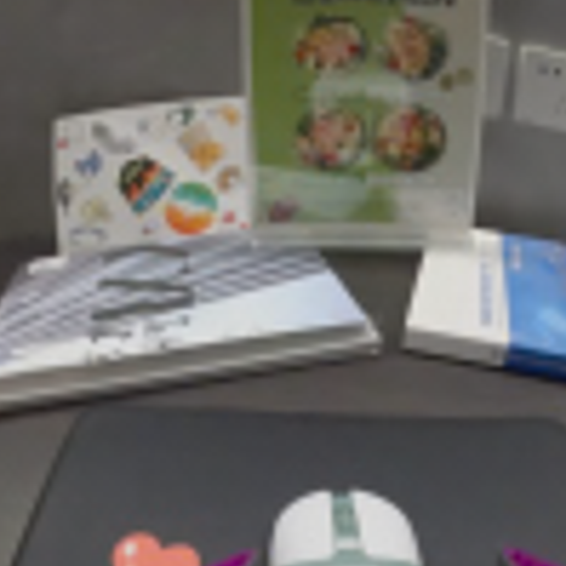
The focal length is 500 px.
Question: Where along the depth axis is the spot at (231,534), counting from the camera (cm)?
Answer: About 20.5 cm

Question: how about the spot at (477,374), is it farther than 10 cm from the camera
True or false?
Answer: True

Question: Depth estimate for the spot at (437,271), please. In cm, please.
Answer: About 40.6 cm

Question: Relative to the spot at (305,511), how far back does the spot at (162,431) sit (cm)?
Answer: About 8.1 cm

